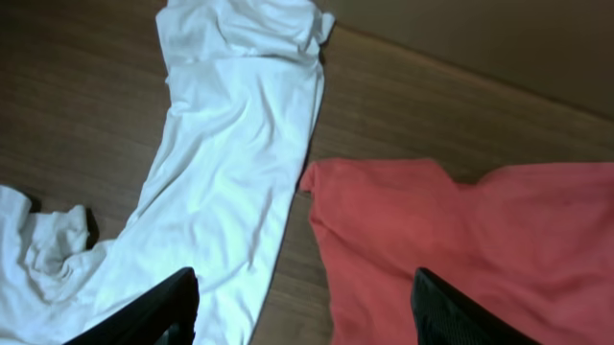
left or right of the jaws: the red cloth at x=510, y=234
Tell me briefly. -> That's right.
Determine the axial distance between the fingertips and the red cloth at x=510, y=234. [inches] Tell me briefly. -> 5.9 inches.
